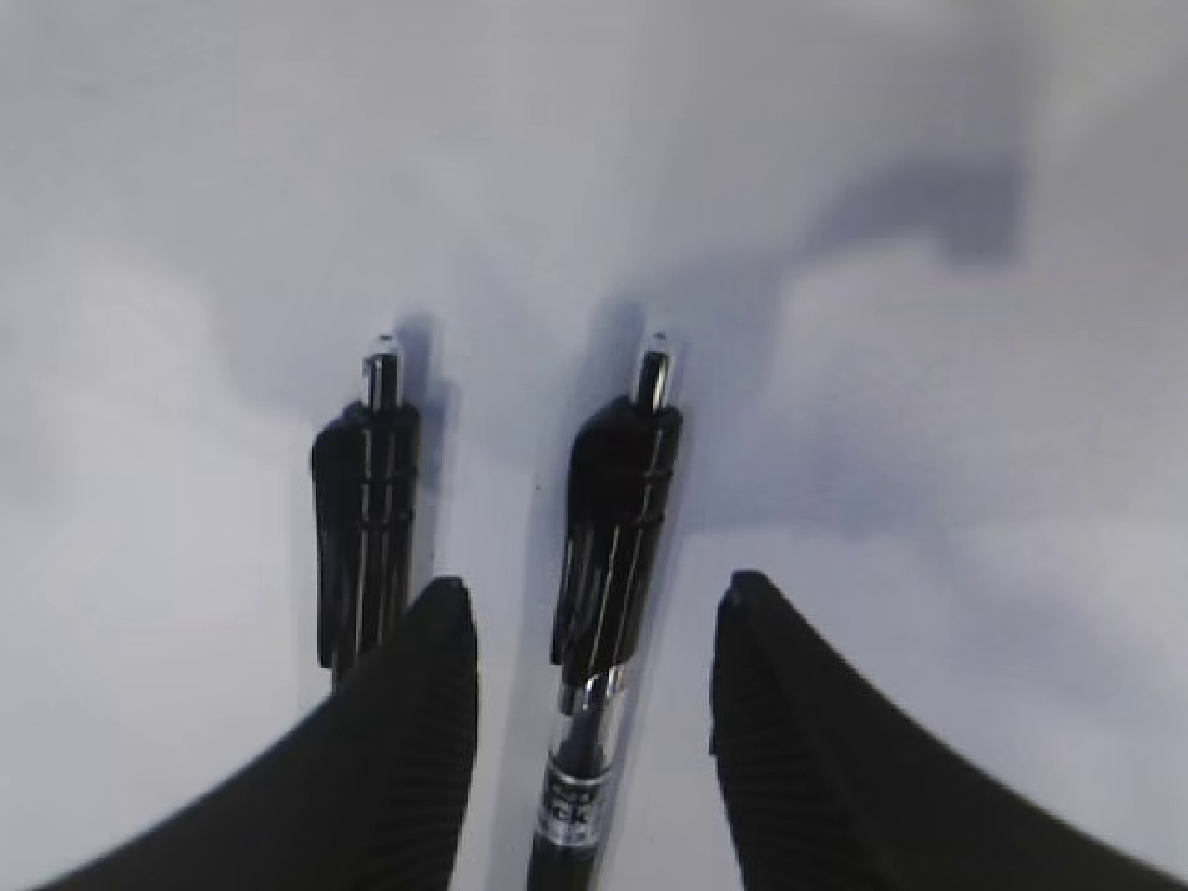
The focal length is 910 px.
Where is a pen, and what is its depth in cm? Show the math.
Position in the image: (624, 450)
Edge pixels: (557, 606), (641, 622)
Size in pixels = √((641 − 557)² + (622 − 606)²) = 86 px
True size ≈ 1.4 cm
Distance = focal length × true size / size in pixels = 910 × 1.4 / 86 = 14.8 cm
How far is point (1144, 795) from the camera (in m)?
0.169
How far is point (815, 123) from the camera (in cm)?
12.6
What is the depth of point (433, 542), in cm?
15.1
